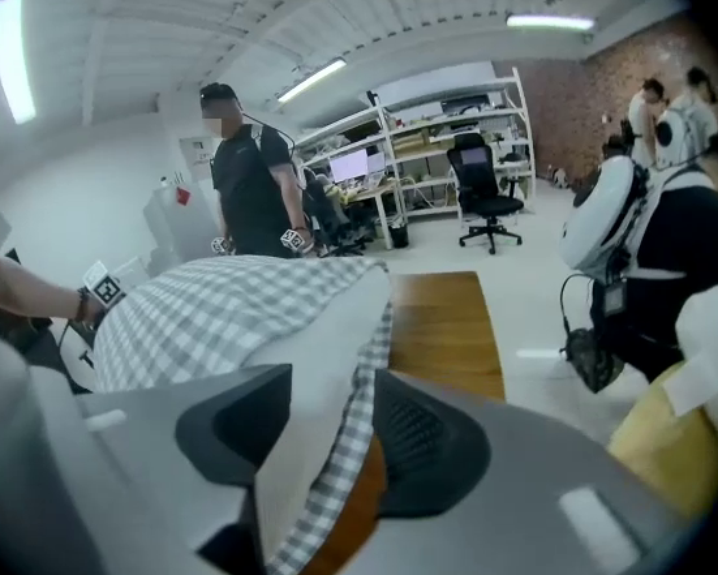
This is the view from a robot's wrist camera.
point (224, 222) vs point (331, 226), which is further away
point (331, 226)
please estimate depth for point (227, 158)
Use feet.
around 2.6 ft
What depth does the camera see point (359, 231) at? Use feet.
around 8.5 ft
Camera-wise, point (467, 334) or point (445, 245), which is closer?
point (467, 334)
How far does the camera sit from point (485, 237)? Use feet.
around 6.9 ft
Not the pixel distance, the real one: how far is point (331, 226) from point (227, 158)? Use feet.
around 5.0 ft
